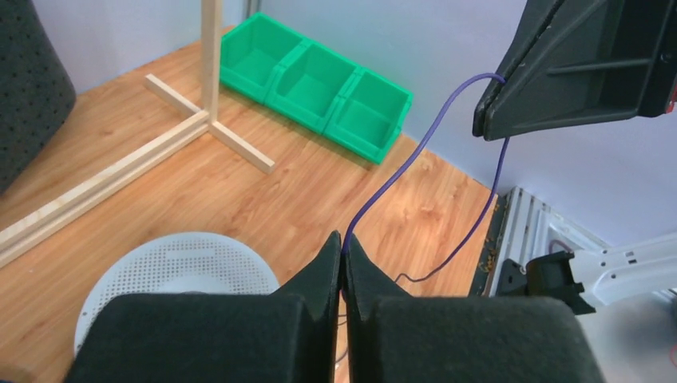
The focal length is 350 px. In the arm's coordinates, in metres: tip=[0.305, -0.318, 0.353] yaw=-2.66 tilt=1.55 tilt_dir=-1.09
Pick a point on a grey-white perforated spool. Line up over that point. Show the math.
Grey-white perforated spool: at (189, 262)
Going straight down, the gripper lands: below the picture
Offset right in the picture: about -0.109 m
Offset up in the picture: about 0.103 m
Picture right, in the arm's axes = (cos(yaw), sin(yaw)) = (cos(-2.66), sin(-2.66)) = (-0.886, -0.463)
Picture up, in the arm's axes = (-sin(yaw), cos(yaw)) = (0.463, -0.886)
Move = offset right * picture right + offset up * picture up = -0.109 * (-0.886, -0.463) + 0.103 * (0.463, -0.886) = (0.144, -0.041) m
Goal = tip + move = (0.305, -0.318) + (0.144, -0.041) = (0.449, -0.359) m
Distance to move = sqrt(0.144^2 + (-0.041)^2) = 0.150 m
Already lined up (within 0.02 m)? 0.150 >= 0.02, so no
